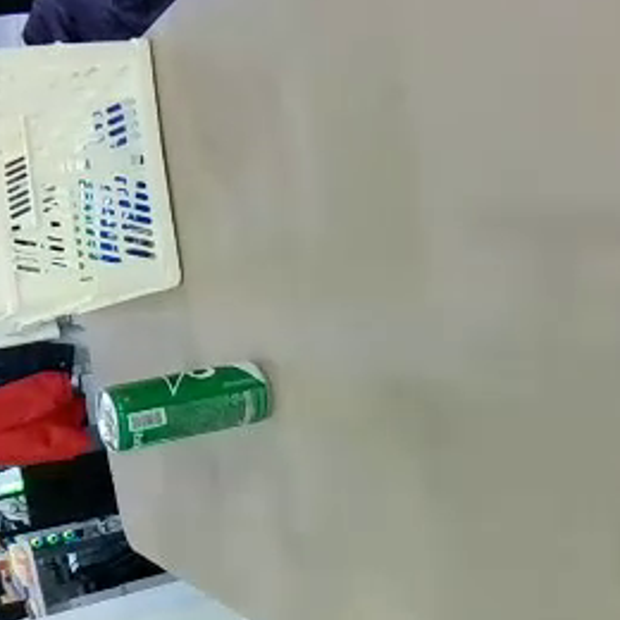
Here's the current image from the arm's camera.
Width of the can please.
A. 0.091 m
B. 0.030 m
C. 0.017 m
D. 0.052 m
-> D. 0.052 m
Give me the depth of the can.
A. 0.265 m
B. 1.006 m
C. 0.413 m
D. 0.645 m
-> D. 0.645 m
Need to know how long the can is before moving on.
A. 0.141 m
B. 0.270 m
-> A. 0.141 m
